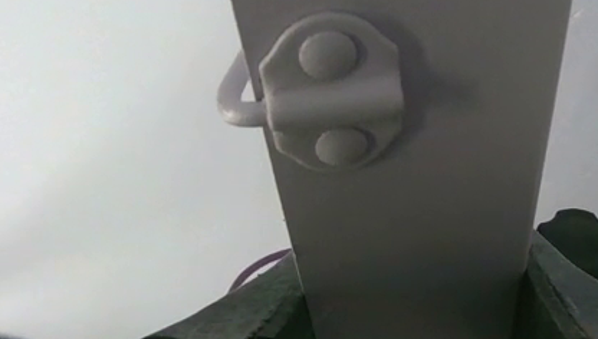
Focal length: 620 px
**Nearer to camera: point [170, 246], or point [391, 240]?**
point [391, 240]

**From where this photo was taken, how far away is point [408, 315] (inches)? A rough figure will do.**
4 in

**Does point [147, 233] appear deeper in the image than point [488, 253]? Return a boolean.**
true

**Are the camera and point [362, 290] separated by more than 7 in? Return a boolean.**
false

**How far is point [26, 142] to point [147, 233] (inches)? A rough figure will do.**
7 in

